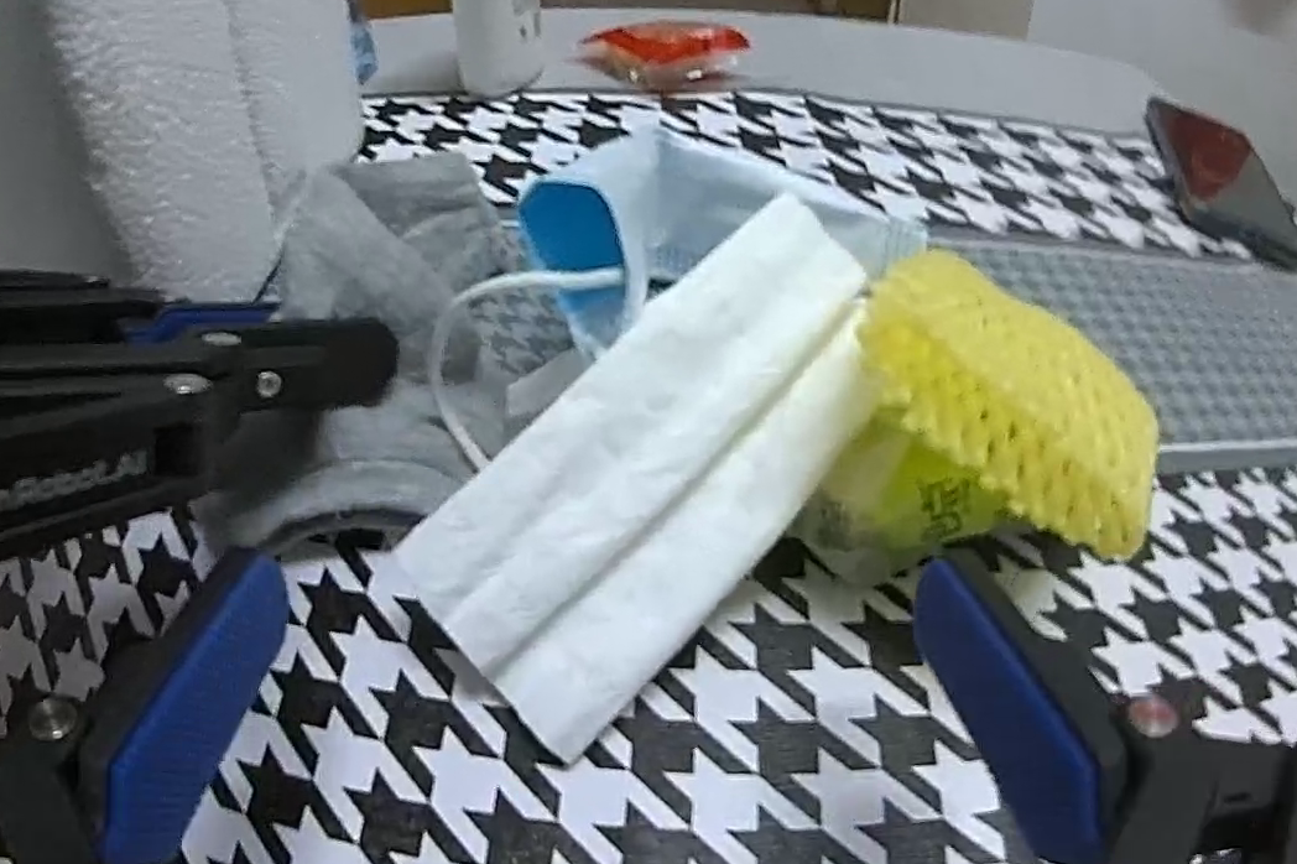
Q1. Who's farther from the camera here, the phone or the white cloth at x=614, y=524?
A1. The phone sits farther back.

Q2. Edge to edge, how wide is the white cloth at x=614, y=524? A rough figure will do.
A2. Just about 49 mm.

